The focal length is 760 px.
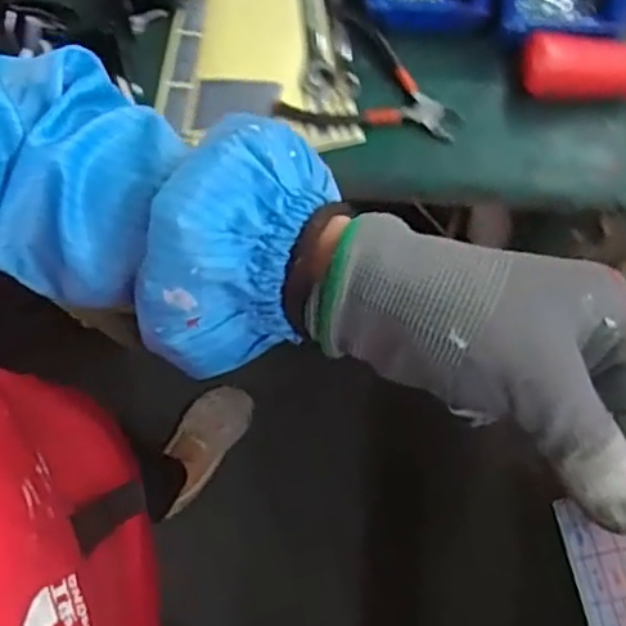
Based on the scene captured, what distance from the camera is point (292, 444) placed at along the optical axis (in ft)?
4.164

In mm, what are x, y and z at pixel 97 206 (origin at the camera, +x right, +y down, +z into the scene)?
(-89, -44, 310)

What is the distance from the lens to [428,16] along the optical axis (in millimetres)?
623

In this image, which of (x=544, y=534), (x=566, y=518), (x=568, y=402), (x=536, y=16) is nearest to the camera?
(x=568, y=402)

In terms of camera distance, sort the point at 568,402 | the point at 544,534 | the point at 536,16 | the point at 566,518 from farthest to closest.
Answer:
the point at 544,534 > the point at 536,16 > the point at 566,518 > the point at 568,402

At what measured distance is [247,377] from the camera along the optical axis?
50.26 inches

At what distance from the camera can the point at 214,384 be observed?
50.23 inches

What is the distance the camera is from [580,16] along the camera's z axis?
62.6 cm

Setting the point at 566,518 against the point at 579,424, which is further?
the point at 566,518

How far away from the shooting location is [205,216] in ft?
0.916

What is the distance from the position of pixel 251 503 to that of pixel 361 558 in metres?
0.192

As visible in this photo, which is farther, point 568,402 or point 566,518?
point 566,518

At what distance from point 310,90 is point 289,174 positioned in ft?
1.201

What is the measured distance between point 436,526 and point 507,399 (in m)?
1.020

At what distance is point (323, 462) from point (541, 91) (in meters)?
0.795

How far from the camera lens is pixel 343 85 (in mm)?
622

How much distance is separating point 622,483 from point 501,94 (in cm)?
44.8

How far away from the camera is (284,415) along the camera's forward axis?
1.271 metres

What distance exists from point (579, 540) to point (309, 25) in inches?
19.99

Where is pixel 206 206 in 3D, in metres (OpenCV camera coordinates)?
(-0.039, -0.040, 0.280)

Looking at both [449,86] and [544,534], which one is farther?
[544,534]

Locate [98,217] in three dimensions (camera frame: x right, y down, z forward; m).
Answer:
(-0.088, -0.039, 0.310)

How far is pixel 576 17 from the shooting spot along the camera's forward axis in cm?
62.8
